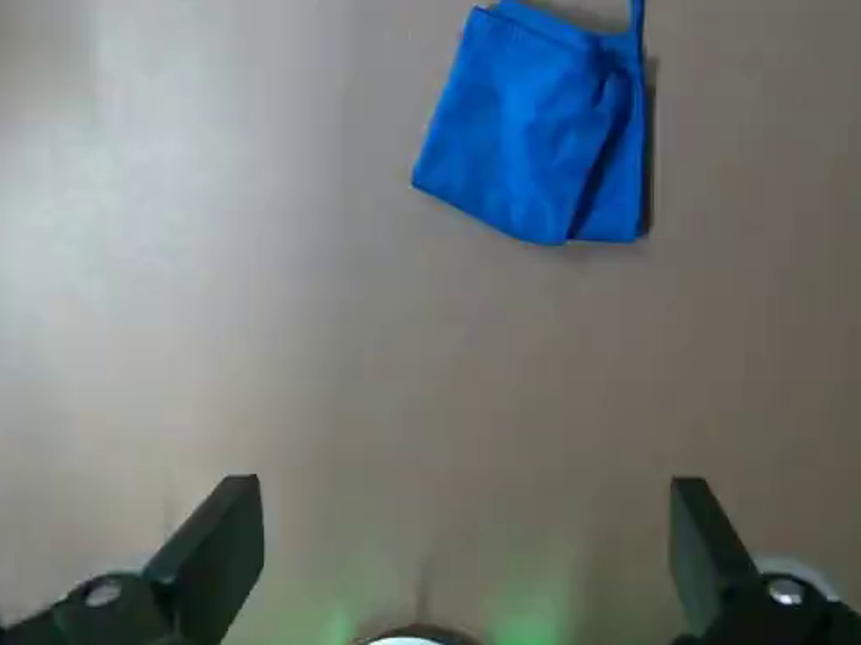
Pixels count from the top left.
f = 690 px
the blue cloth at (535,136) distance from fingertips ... 13.3 inches
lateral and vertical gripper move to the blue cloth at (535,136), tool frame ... right 1.0 inches and up 3.5 inches
